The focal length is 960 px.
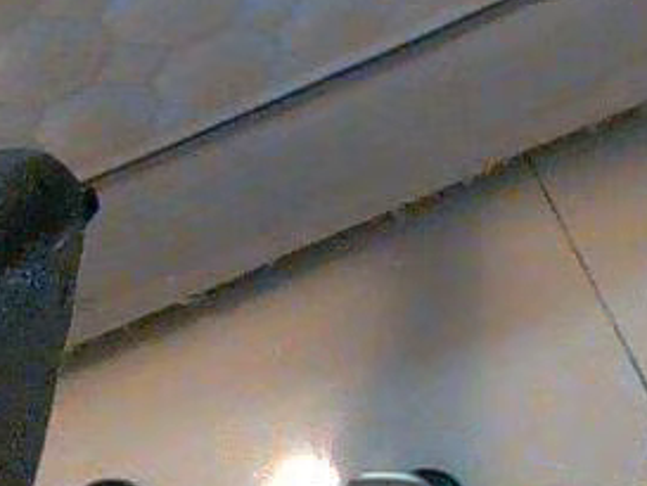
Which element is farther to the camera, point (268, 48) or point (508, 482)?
point (508, 482)

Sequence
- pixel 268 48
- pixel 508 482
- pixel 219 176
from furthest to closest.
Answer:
pixel 508 482 > pixel 219 176 > pixel 268 48

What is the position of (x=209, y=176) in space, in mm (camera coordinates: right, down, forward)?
(-67, -39, 567)

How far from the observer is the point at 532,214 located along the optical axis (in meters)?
0.738

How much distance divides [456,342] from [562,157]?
164mm

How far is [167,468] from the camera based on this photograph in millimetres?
738

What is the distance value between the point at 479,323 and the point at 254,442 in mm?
187

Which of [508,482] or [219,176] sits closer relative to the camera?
[219,176]

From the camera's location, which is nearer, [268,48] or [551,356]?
[268,48]

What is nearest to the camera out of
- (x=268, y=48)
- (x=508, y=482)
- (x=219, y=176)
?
(x=268, y=48)

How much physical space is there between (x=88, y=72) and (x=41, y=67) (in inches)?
0.92

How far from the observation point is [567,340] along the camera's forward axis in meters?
0.712

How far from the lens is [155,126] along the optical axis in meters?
0.493

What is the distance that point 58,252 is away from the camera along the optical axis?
0.314 ft

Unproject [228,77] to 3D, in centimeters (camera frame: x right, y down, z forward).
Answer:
(-4.8, -8.3, 47.7)

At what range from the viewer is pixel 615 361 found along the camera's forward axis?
702 mm

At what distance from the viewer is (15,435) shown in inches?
3.28

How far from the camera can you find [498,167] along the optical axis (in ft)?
2.446

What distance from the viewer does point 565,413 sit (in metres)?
0.701

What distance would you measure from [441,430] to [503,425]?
0.143 feet

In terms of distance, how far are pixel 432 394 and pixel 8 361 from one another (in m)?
0.656

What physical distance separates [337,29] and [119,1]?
0.121m

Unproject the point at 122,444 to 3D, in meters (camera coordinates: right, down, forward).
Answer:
(-0.151, 0.149, 0.750)
